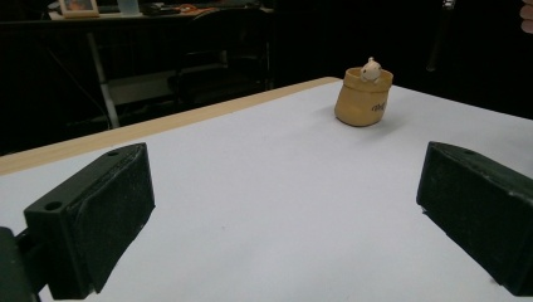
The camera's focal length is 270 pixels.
Q: how wide is the bear holder at pixel 367,82, more than 30 millimetres? Answer yes or no.
A: Yes.
Q: Longest side of the bear holder at pixel 367,82 — how long? Roughly is fine. Write numbers in words.
A: Ninety-nine millimetres.
Q: What's the camera's distance to the bear holder at pixel 367,82? Roughly is fine. Write numbers in words.
A: Four hundred six millimetres.
